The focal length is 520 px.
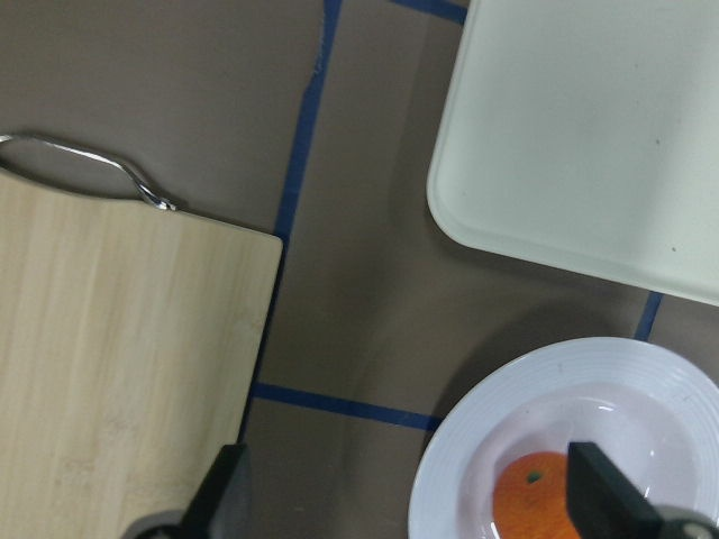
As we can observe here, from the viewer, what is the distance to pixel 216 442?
307 mm

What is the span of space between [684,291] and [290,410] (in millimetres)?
264

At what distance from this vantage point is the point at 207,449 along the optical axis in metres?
0.306

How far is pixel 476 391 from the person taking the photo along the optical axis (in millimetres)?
294

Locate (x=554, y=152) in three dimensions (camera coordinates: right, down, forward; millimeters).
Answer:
(115, -71, 311)

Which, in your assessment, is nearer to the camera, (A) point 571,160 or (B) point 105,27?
(B) point 105,27

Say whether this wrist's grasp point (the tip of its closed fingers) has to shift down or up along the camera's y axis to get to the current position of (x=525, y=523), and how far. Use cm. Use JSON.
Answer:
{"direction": "down", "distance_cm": 8.9}

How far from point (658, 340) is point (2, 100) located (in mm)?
413

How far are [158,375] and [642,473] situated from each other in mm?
315

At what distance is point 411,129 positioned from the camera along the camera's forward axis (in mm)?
299

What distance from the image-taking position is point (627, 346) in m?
0.306

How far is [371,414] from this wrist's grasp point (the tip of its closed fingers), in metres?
0.169

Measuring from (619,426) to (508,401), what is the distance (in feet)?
0.300

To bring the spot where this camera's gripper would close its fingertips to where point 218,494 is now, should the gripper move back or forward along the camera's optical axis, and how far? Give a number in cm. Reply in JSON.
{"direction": "back", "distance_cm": 4.0}

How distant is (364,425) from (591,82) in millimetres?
248

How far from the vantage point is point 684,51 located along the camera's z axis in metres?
0.312

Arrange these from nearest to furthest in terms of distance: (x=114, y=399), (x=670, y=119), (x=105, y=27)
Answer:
(x=105, y=27), (x=114, y=399), (x=670, y=119)

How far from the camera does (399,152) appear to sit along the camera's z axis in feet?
0.986

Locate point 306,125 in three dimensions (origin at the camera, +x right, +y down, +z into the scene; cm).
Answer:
(-3.1, -8.2, 29.1)

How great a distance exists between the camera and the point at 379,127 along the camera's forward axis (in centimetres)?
29.7

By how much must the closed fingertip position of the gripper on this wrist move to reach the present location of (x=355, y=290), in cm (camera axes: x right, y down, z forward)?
(-1.7, -4.6, 15.1)

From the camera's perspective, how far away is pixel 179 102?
0.281 m

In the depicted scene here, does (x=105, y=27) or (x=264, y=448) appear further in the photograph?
(x=264, y=448)

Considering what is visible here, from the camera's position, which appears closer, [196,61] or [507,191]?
[196,61]

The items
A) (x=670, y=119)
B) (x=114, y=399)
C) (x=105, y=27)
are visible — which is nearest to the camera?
(x=105, y=27)

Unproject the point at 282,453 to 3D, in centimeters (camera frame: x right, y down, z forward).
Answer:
(-4.9, 11.2, 32.1)

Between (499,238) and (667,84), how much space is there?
0.139m
